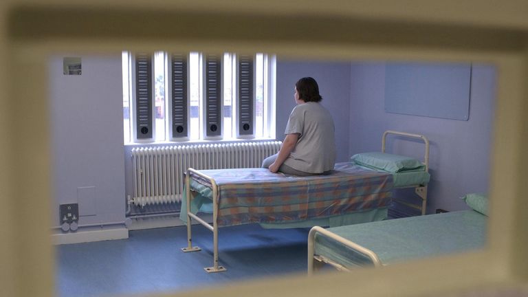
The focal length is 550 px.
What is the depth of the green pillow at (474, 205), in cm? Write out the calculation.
Opposite edges: (462, 197), (488, 209)
True size ≈ 18.7 cm
Size in the image = sqrt((488 - 462)^2 + (209 - 197)^2) = 29 px
Depth = focal length * true size / size in the image = 550 * 18.7 / 29 = 354.7 cm
